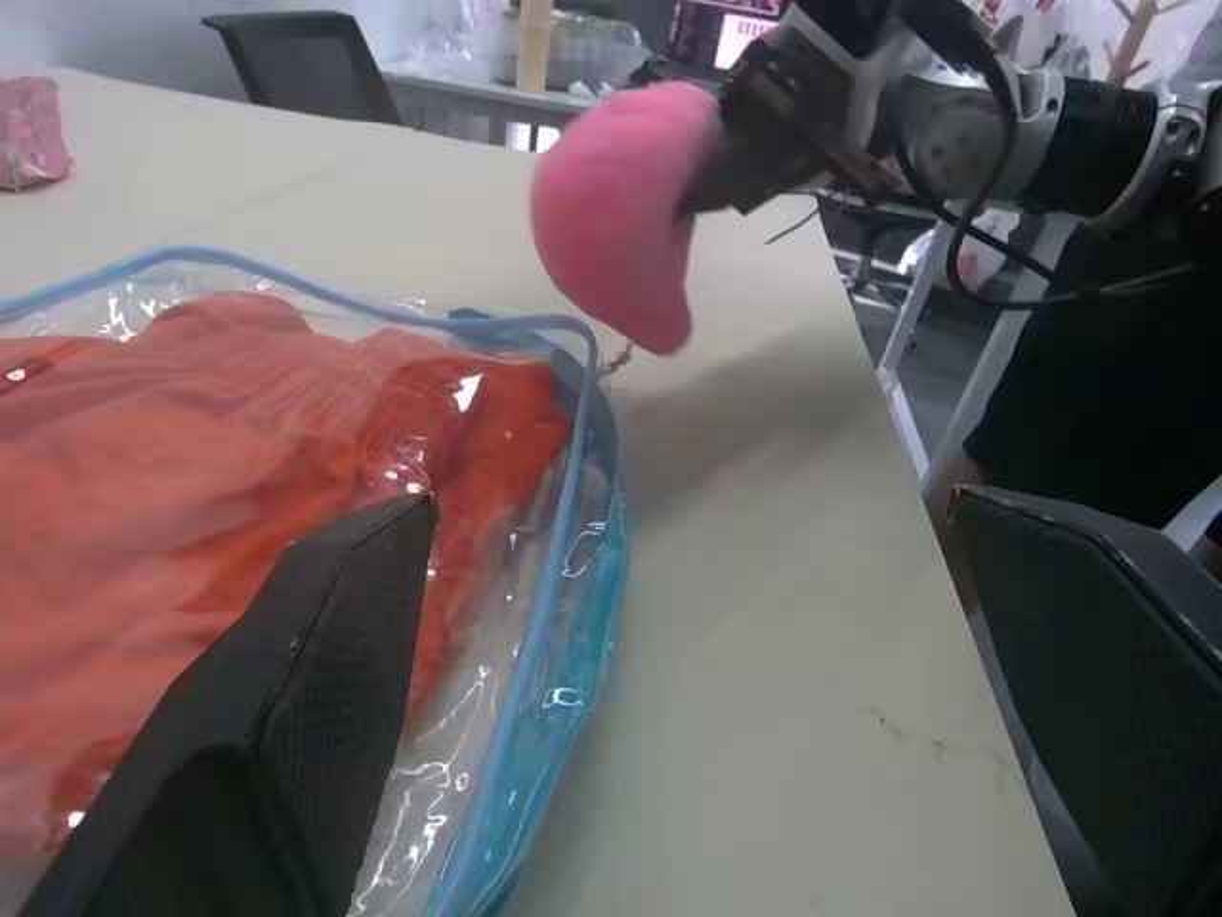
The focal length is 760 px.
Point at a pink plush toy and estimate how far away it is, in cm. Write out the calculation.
Position in the image: (613, 243)
Edges: (602, 319), (635, 90)
Size in pixels = sqrt((635 - 602)**2 + (319 - 90)**2) = 231 px
Real size ~ 8.4 cm
Depth = focal length * real size / size in pixels = 760 * 8.4 / 231 = 27.6 cm
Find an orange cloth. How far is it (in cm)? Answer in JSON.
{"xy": [172, 453], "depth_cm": 19.2}
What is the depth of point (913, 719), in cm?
20.0
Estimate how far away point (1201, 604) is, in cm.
6.4
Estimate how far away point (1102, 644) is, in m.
0.070
